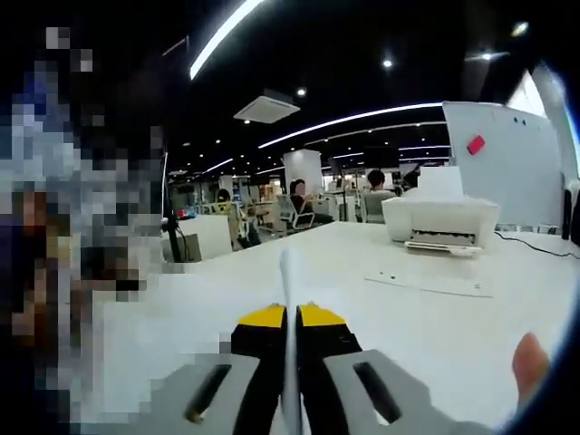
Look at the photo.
Operator: Give the depth of the table @ 227,289 relative to the camera.
(a) 37.4 cm (b) 25.3 cm (c) 17.1 cm
Robot: (a)
Operator: Give the depth of the white printer @ 441,220 relative to the camera.
(a) 47.0 cm (b) 75.8 cm
Robot: (a)
Operator: Give the depth of the surface at 338,198 relative to the camera.
(a) 559.9 cm (b) 366.2 cm
Robot: (b)
Operator: Give the depth of the surface at 401,254 relative to the camera.
(a) 47.1 cm (b) 16.1 cm (c) 9.4 cm (d) 27.5 cm
Robot: (a)
Operator: Give the depth of the surface at 369,210 relative to the camera.
(a) 26.6 cm (b) 53.9 cm (c) 109.3 cm (d) 221.8 cm
Robot: (d)
Operator: Give the depth of the surface at 315,322 relative to the camera.
(a) 16.5 cm (b) 8.7 cm
Robot: (b)
Operator: Does the camera see the surface at 328,256 from a shorter distance than the surface at 299,108?
(a) No (b) Yes
Robot: (b)
Operator: How far does the surface at 249,105 lie from the point of view of this shot?
(a) 30.4 cm (b) 63.3 cm (c) 273.8 cm (d) 131.6 cm
Robot: (c)
